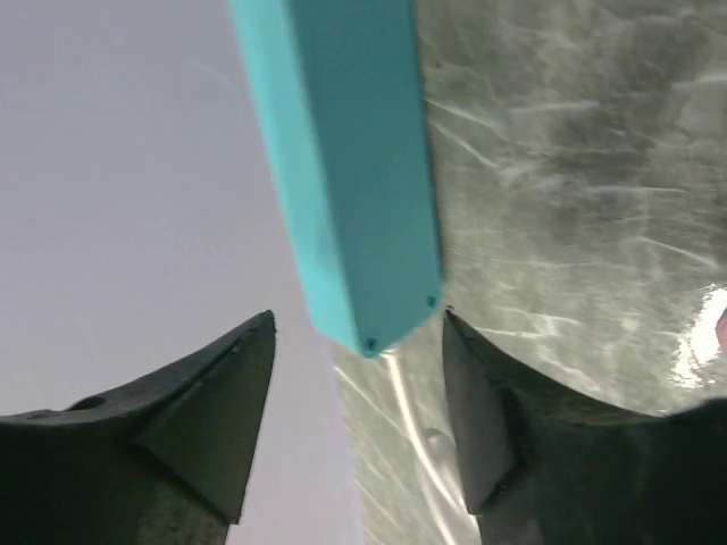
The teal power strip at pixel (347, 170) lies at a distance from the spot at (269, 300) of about 13.6 centimeters.
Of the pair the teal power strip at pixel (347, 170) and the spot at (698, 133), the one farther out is the teal power strip at pixel (347, 170).
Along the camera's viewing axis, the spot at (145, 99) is 17.6 centimeters out.
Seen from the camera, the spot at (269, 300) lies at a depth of 26.3 centimeters.
